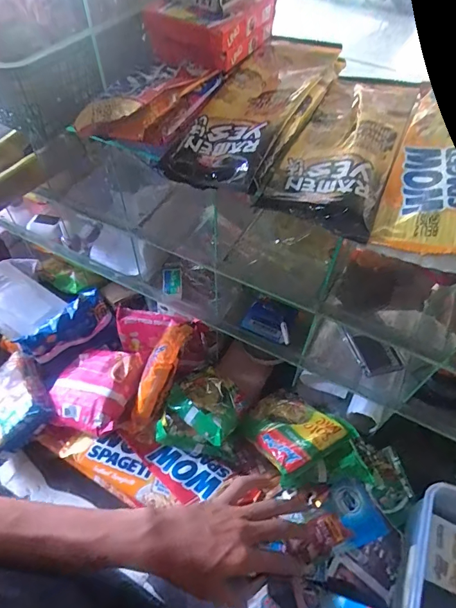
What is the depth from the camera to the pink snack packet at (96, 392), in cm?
53.2
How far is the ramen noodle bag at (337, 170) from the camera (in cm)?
37.6
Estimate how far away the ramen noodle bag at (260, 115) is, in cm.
40.1
